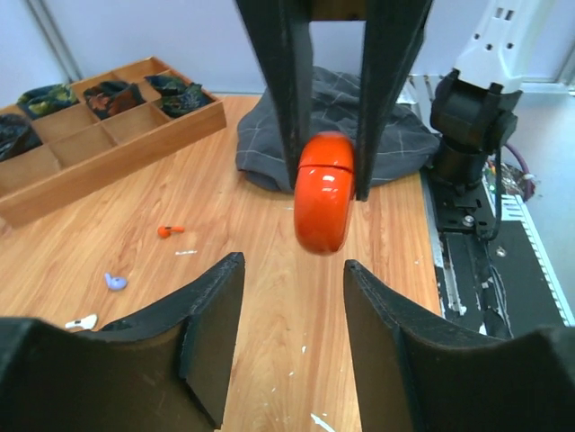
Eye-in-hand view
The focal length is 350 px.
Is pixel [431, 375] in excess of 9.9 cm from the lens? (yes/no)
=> No.
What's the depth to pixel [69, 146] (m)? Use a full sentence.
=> Pixel [69, 146] appears at a camera distance of 0.54 m.
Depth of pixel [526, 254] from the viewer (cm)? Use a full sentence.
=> Pixel [526, 254] appears at a camera distance of 40 cm.
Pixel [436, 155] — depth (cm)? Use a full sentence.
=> The depth of pixel [436, 155] is 48 cm.
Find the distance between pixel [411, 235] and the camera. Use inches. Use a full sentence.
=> The z-distance from the camera to pixel [411, 235] is 17 in.
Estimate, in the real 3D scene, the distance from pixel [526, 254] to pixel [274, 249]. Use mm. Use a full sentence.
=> The actual distance between pixel [526, 254] and pixel [274, 249] is close to 293 mm.
